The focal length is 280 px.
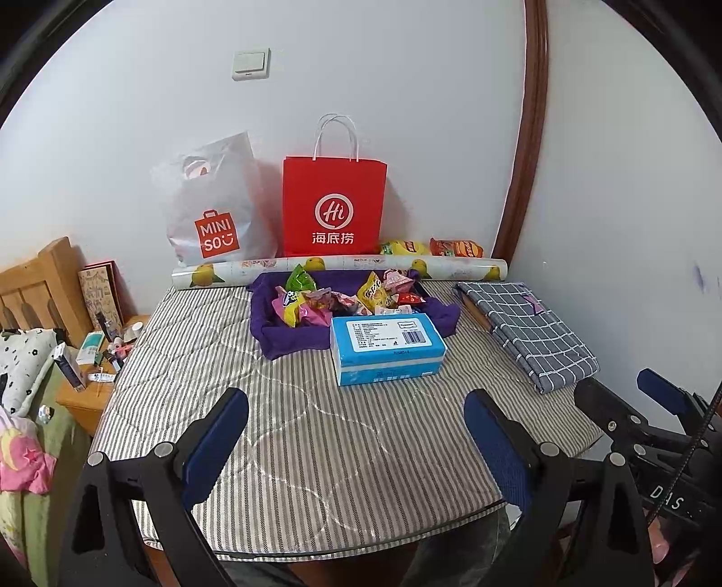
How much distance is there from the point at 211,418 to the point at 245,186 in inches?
20.85

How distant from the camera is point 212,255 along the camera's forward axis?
54.2 cm

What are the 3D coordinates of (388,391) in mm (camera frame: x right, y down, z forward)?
(44, 108, 376)

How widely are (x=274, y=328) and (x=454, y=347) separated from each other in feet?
1.016

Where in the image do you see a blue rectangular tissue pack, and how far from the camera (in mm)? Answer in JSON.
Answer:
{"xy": [388, 350], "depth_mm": 365}

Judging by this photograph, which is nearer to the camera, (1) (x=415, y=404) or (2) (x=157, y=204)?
(1) (x=415, y=404)

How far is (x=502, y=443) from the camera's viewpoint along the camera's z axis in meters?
0.075

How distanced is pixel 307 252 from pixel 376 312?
9.89 inches

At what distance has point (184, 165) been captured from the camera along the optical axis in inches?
16.18

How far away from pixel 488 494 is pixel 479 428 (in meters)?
0.251

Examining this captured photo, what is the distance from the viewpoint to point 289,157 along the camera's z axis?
22.60 inches

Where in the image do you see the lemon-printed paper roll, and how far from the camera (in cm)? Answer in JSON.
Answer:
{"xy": [339, 267], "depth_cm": 60.2}

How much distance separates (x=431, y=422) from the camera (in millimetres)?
333

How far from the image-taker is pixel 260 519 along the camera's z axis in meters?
0.209

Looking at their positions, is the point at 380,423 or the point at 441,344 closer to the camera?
the point at 380,423

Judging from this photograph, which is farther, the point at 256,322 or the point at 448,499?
the point at 256,322

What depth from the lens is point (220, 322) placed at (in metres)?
0.472

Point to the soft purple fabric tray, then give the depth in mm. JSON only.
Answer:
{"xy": [289, 337], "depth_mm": 414}

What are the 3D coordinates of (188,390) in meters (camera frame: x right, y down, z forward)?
(-0.241, 0.110, 0.333)

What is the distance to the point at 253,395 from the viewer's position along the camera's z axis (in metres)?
0.343
